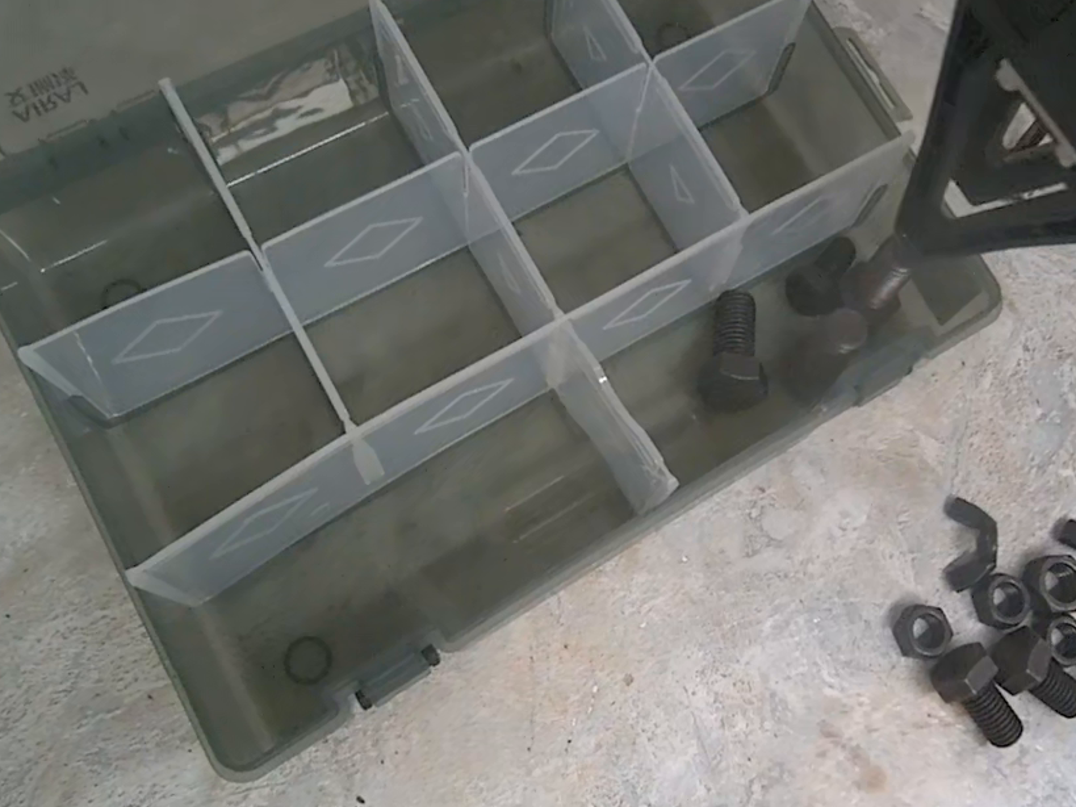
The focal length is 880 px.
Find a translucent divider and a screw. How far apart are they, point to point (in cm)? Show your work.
Translucent divider: at (719, 71), depth ≈ 33.4 cm
Screw: at (964, 674), depth ≈ 31.0 cm
Difference across the image ≈ 22.7 cm
Depth difference = 33.4 − 31.0 = 2.4 cm
Straight-line distance = √(difference across the image² + depth difference²) = √(22.7² + 2.4²) = 22.8 cm
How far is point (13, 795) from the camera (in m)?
0.28
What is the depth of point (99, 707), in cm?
28.8
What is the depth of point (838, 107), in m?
0.34
